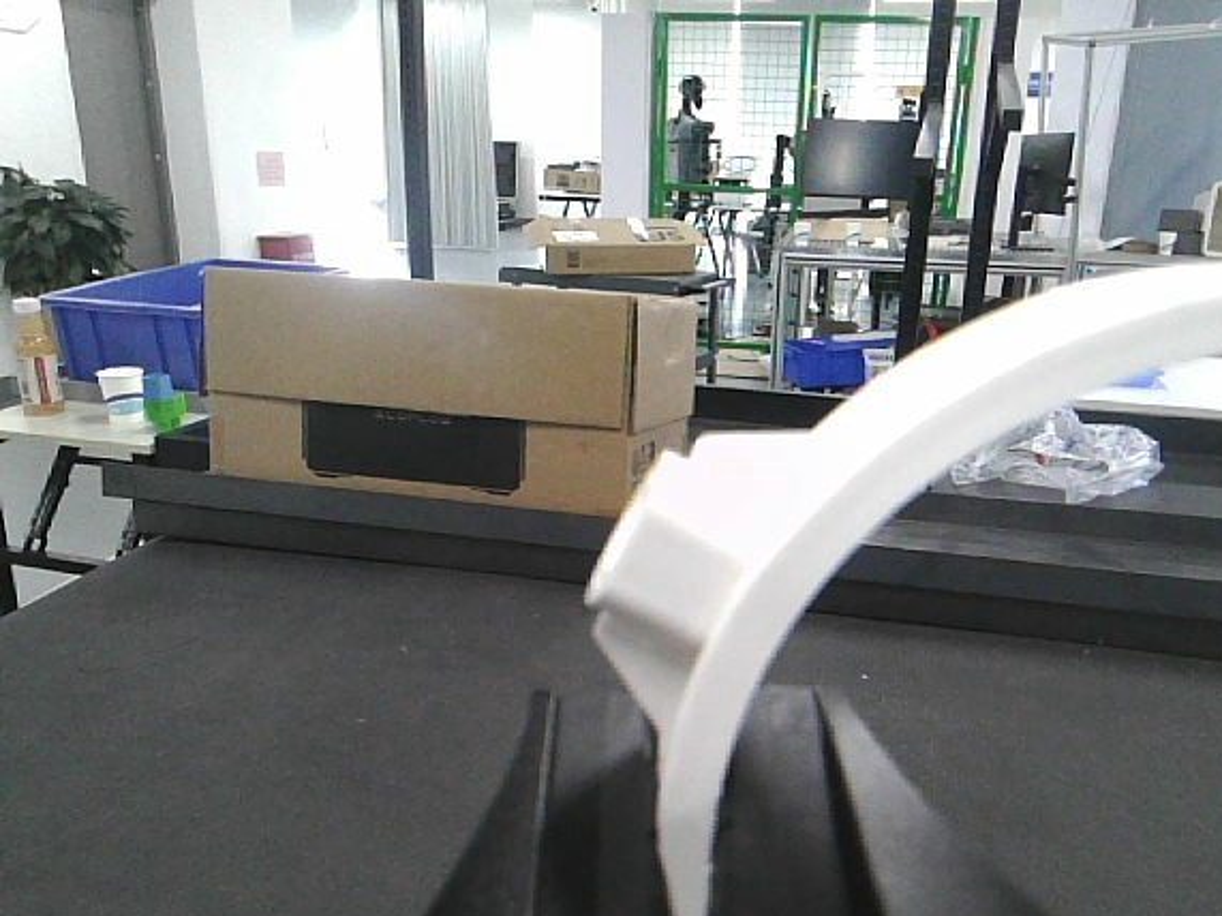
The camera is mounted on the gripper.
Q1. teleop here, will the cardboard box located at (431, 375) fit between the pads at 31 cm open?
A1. yes

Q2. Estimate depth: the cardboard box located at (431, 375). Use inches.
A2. It's about 40.8 in away.

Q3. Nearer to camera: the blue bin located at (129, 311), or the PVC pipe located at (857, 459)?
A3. That's the PVC pipe.

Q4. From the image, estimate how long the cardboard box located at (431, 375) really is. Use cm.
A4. Around 50.2 cm long.

